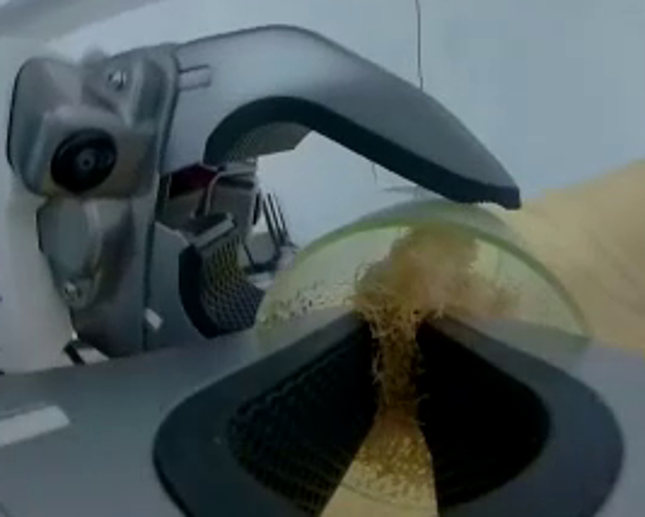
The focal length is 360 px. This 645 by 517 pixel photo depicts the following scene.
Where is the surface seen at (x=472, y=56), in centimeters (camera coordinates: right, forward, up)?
(44.0, 90.1, 58.0)

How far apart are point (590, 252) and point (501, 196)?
0.38 metres

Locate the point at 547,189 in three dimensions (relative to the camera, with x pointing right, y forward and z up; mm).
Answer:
(554, 796, 142)

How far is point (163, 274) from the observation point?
0.367 feet

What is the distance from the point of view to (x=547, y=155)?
0.74 meters

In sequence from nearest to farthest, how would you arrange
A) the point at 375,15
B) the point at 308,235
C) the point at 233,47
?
the point at 233,47
the point at 375,15
the point at 308,235

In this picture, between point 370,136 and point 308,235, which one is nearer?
point 370,136

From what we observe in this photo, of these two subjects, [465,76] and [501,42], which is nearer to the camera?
[501,42]

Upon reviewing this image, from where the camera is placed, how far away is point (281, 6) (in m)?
0.95

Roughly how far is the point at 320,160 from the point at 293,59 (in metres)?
1.20

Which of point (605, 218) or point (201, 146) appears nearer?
point (201, 146)

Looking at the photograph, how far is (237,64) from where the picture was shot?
0.291 feet

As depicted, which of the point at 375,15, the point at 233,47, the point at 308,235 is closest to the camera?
the point at 233,47

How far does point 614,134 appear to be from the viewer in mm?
494

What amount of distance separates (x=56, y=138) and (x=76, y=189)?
1.5 centimetres

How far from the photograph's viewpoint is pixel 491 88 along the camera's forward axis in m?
0.87

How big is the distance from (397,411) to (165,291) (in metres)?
0.08

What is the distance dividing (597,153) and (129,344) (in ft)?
2.50

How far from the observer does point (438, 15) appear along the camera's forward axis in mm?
933

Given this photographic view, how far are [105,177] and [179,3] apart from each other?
130.0cm

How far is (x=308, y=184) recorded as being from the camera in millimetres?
1308

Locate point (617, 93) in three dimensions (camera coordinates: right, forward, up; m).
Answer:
(0.496, 0.446, 0.246)

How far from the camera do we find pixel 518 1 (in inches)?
22.98
